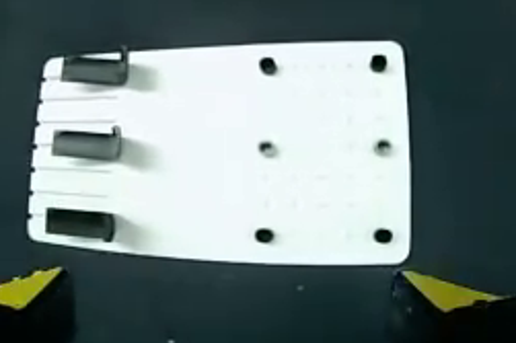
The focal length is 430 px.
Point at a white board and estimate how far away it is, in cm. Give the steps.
Pixel: (239, 150)
Edge pixels: (219, 48), (219, 259)
Size in pixels = 259 - 48 = 211 px
True size: about 15.7 cm
Distance = focal length * true size / size in pixels = 430 * 15.7 / 211 = 32.0 cm
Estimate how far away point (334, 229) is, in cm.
28.3
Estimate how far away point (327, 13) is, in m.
0.326
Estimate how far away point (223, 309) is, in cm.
29.3
